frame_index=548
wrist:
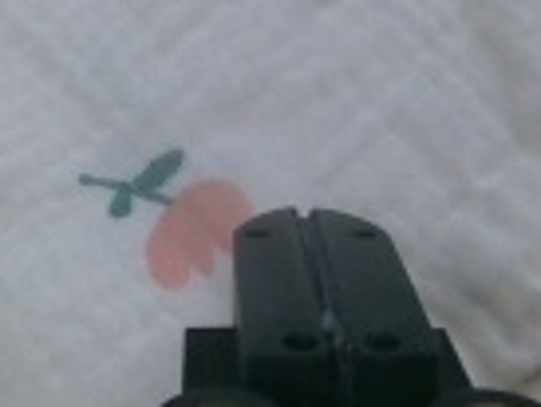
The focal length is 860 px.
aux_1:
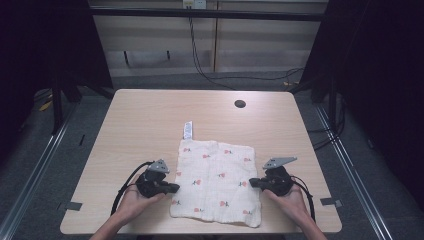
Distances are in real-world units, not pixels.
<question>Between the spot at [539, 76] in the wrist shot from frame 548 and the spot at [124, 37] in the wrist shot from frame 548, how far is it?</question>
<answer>I get 2.6in.</answer>
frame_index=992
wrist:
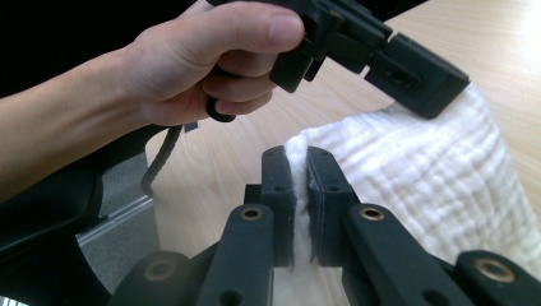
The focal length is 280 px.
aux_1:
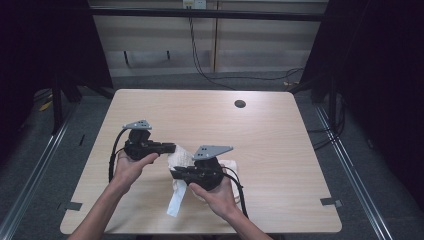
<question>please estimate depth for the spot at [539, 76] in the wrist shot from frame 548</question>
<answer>5.2in, roughly.</answer>
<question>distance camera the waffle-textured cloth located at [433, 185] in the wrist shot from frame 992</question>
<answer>4.0in or so.</answer>
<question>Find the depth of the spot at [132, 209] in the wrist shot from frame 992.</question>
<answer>The camera is 49.5in from the spot at [132, 209] in the wrist shot from frame 992.</answer>
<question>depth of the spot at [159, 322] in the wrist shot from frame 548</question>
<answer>The depth is 4.8in.</answer>
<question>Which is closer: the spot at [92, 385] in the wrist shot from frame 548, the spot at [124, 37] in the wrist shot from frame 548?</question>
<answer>Closer: the spot at [92, 385] in the wrist shot from frame 548</answer>
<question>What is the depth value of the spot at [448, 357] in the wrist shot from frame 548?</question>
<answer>Maybe 3.2in.</answer>
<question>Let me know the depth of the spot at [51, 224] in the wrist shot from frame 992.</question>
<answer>The depth is 10.3in.</answer>
